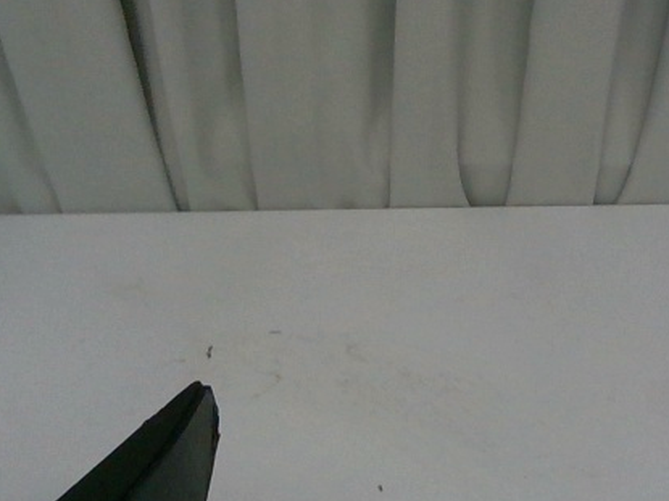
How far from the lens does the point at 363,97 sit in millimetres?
562

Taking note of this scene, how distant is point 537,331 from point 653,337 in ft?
0.315

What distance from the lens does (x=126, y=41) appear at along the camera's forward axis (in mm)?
541

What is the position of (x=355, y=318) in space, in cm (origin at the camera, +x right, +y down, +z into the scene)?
(1.9, 5.7, 54.8)

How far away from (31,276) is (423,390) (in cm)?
40.2

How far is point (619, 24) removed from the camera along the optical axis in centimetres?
49.8

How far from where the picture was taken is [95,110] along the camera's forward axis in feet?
1.877

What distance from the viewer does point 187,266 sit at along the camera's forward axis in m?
0.636

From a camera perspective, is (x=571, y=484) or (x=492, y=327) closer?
(x=571, y=484)

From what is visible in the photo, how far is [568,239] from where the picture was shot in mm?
631

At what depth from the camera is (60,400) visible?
1.570ft

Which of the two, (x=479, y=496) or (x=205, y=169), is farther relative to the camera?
(x=205, y=169)

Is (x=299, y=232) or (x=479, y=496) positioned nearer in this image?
(x=479, y=496)

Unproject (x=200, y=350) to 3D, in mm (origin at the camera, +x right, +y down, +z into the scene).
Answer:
(-104, 79, 519)

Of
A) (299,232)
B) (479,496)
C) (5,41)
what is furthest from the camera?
(299,232)

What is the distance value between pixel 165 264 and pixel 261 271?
96 mm

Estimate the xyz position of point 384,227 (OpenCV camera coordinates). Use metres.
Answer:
(0.051, -0.023, 0.643)

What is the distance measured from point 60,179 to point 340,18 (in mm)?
293

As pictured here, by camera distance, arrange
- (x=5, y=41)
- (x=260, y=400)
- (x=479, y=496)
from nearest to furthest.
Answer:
(x=479, y=496)
(x=260, y=400)
(x=5, y=41)

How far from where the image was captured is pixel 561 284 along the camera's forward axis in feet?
1.924

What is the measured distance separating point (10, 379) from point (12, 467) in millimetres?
93

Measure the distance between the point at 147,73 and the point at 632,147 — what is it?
1.453 ft

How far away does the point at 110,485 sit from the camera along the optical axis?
81 mm
